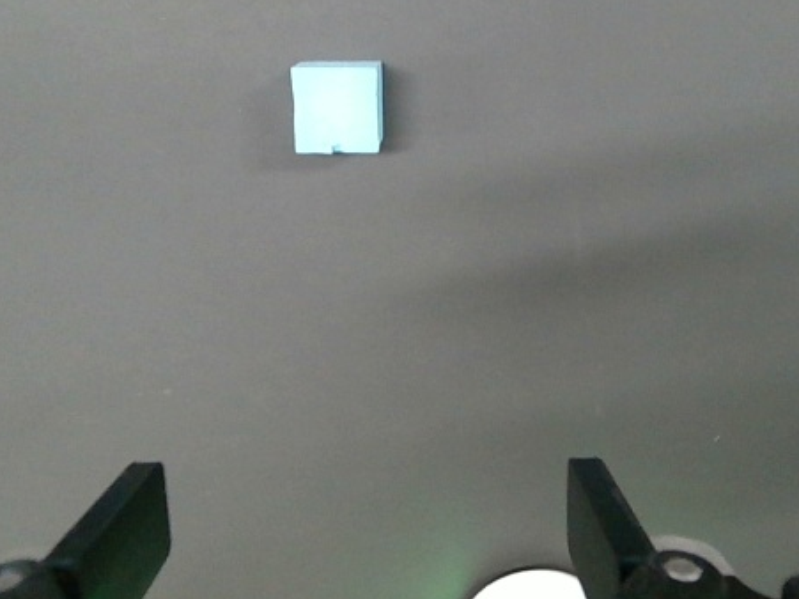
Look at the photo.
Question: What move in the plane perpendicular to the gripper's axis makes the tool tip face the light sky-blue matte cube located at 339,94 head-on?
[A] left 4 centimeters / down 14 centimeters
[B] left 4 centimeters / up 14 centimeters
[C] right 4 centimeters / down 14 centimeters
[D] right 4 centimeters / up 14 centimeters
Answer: B

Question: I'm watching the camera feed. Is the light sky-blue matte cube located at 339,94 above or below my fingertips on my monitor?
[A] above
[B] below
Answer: A

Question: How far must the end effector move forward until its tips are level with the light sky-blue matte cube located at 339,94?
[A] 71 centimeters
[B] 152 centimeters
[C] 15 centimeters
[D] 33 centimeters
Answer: D

